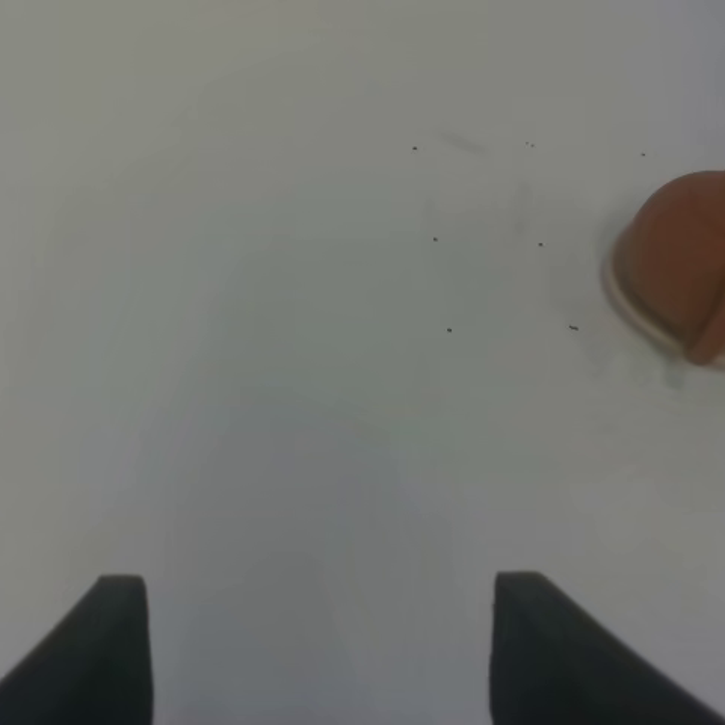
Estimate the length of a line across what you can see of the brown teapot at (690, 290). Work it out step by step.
Physical span ≈ 8.4 cm
Endpoints: (690, 174), (690, 360)
Span in the image = 360 - 174 = 186 px
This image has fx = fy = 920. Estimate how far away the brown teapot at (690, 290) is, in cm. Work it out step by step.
Distance from the camera = focal length * physical span / span in the image = 920 * 8.4 / 186 = 41.5 cm
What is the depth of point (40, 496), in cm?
36.5
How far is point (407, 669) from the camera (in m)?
0.329
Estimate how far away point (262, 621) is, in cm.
33.9
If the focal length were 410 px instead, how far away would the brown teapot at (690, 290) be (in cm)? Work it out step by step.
Distance from the camera = focal length * physical span / span in the image = 410 * 8.4 / 186 = 18.5 cm
